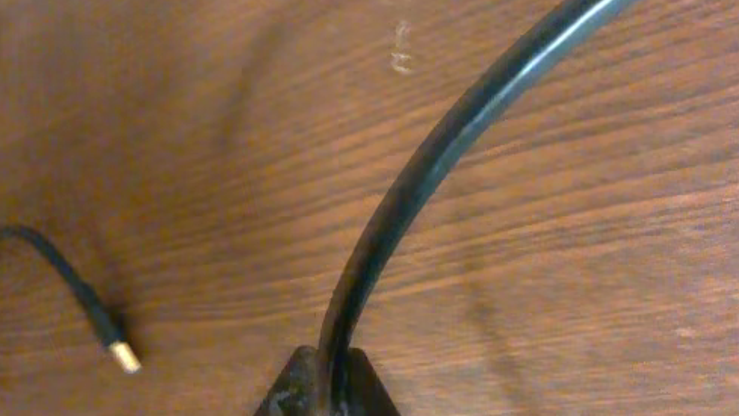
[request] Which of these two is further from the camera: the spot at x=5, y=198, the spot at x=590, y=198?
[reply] The spot at x=5, y=198.
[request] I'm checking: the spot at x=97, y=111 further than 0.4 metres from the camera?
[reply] No.
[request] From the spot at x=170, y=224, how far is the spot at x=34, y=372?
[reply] Approx. 0.117 metres.
